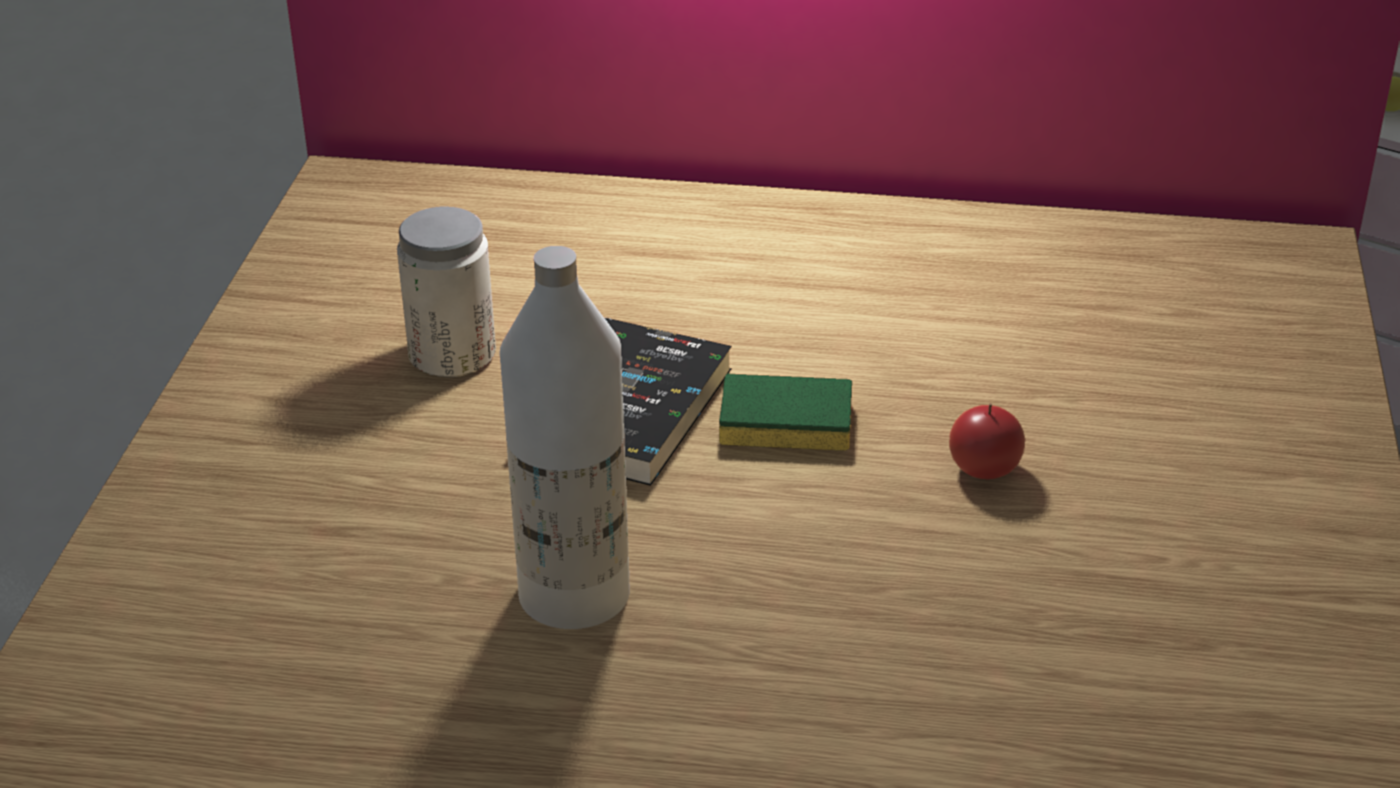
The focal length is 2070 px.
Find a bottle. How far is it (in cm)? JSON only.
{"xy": [566, 451], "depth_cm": 149.7}
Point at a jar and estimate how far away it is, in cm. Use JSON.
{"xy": [446, 291], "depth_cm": 181.3}
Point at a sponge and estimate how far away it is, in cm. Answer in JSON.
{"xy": [786, 412], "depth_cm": 178.1}
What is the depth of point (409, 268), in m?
1.810
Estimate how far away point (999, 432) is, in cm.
171.0
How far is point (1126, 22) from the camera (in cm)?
200.6
